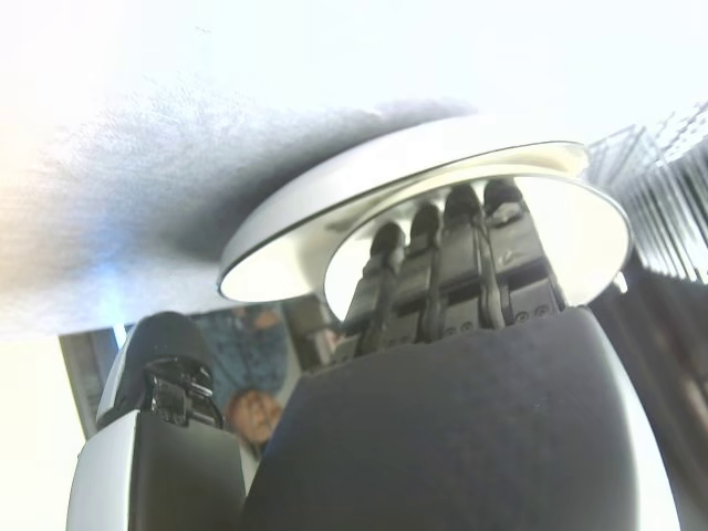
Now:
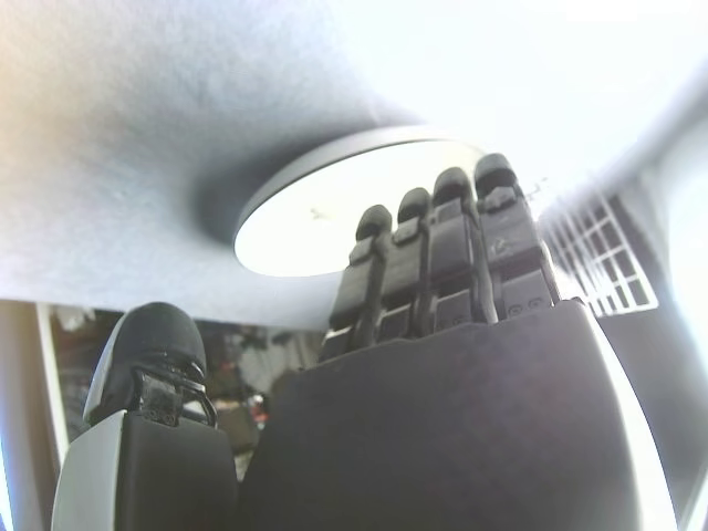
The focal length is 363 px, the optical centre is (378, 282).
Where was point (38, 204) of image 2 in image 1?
[26, 301]
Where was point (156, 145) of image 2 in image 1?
[91, 238]
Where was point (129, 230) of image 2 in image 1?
[141, 290]
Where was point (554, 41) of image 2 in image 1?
out of view
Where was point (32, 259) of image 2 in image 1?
[69, 325]
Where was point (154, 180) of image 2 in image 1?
[124, 258]
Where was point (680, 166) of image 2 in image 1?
out of view
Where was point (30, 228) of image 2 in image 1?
[41, 313]
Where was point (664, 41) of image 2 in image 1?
out of view
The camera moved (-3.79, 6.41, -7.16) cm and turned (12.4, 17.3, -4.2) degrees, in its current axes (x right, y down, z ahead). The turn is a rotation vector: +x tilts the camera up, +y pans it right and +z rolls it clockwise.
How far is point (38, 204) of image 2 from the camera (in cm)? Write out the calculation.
In image 1: (26, 301)
Lens distortion: small
Corrected for the turn = (26, 301) rotated by (-12.4, -17.3, 4.2) degrees = (-316, 367)
Parallax in x = -316 - 38 = -354 px
Pixels from centre = -316 - 378 = -694 px
Depth = (focal length * move right - pixels from centre * move ahead) / parallax = (363 * (-3.79) - (-694) * (-7.16)) / (-354) = (-1375.77 - 4969.04) / (-354) = -6344.81 / (-354) = 17.9 cm
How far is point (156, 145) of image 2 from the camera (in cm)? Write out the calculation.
In image 1: (91, 238)
Lens distortion: small
Corrected for the turn = (91, 238) rotated by (-12.4, -17.3, 4.2) degrees = (-143, 282)
Parallax in x = -143 - 156 = -299 px
Pixels from centre = -143 - 378 = -521 px
Depth = (focal length * move right - pixels from centre * move ahead) / parallax = (363 * (-3.79) - (-521) * (-7.16)) / (-299) = (-1375.77 - 3730.36) / (-299) = -5106.13 / (-299) = 17.1 cm
